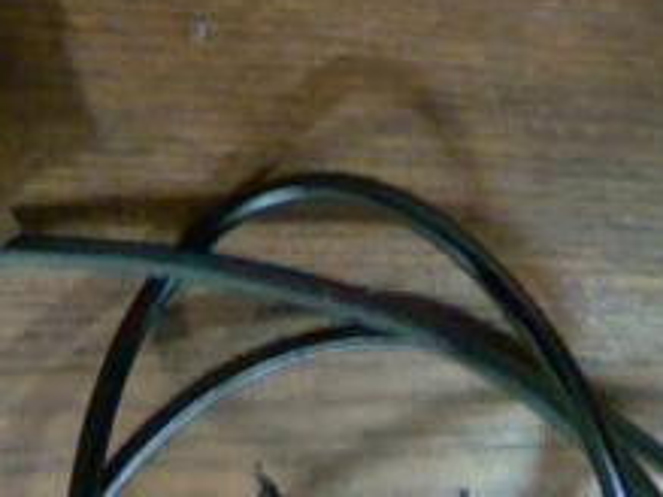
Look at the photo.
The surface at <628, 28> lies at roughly 0.118 m from the camera.
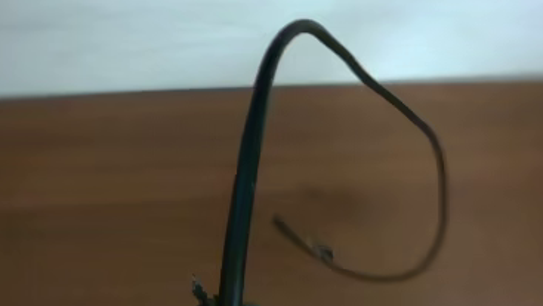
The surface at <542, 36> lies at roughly 0.690 m from the camera.
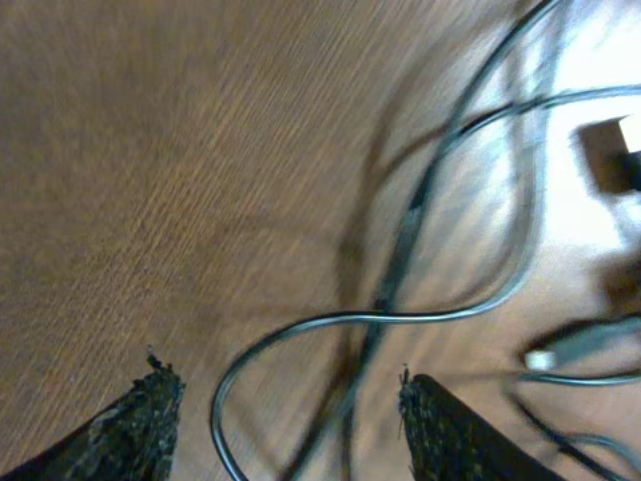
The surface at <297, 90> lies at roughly 0.146 m from the camera.
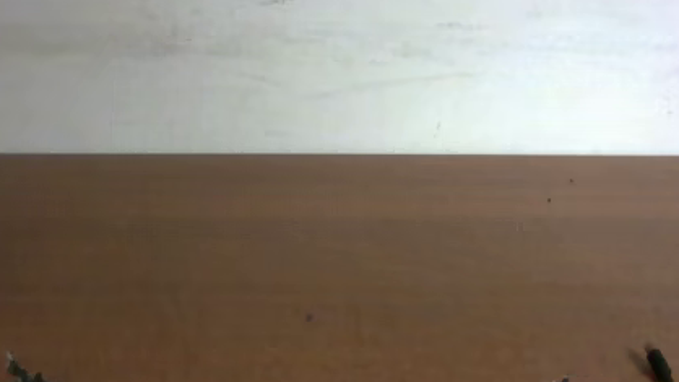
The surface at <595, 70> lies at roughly 0.604 m from the camera.
